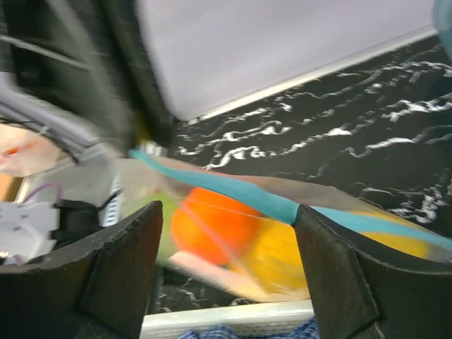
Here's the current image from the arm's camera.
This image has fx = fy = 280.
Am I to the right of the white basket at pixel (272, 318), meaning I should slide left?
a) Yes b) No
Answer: b) No
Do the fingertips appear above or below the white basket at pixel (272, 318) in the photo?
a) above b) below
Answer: a) above
